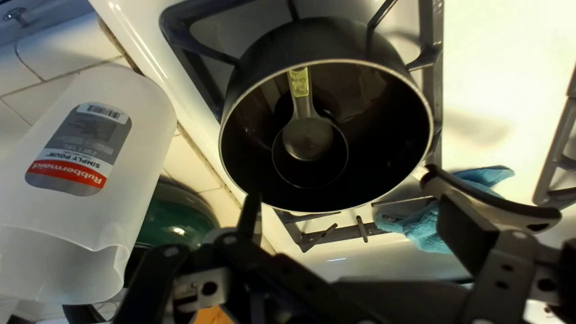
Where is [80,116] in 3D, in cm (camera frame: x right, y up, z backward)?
(-17.9, 4.1, -28.3)

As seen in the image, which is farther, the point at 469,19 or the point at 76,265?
the point at 469,19

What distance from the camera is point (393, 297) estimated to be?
0.292 ft

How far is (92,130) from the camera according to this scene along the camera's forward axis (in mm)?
275

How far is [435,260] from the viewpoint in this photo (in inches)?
23.09

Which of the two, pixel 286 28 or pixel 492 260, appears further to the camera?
pixel 286 28

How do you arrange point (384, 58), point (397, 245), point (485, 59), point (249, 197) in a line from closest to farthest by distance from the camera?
point (249, 197), point (384, 58), point (485, 59), point (397, 245)

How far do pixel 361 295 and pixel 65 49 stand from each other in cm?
38.6

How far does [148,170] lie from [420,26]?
11.74 inches

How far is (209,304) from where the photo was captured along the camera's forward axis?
4.55 inches

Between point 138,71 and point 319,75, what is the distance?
7.76 inches

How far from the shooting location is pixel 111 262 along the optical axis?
246 mm

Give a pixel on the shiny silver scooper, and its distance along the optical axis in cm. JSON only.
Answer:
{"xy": [310, 130], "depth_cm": 39.3}

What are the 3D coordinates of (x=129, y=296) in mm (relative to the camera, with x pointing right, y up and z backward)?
(-42, -35, -87)

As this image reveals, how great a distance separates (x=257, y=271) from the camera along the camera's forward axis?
0.300 ft

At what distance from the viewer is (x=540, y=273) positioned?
112mm

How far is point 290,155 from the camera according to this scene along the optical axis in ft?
1.331

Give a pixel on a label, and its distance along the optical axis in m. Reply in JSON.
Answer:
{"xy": [82, 171], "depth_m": 0.247}

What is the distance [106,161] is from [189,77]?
14.2 cm
